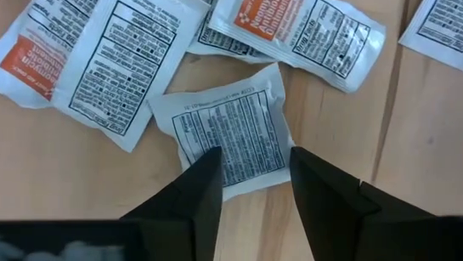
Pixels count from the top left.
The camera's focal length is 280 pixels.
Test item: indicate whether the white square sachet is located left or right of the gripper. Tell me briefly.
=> Confirmed: left.
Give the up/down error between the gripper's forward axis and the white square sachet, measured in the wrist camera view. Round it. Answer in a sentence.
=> The white square sachet is 1 centimeter up.
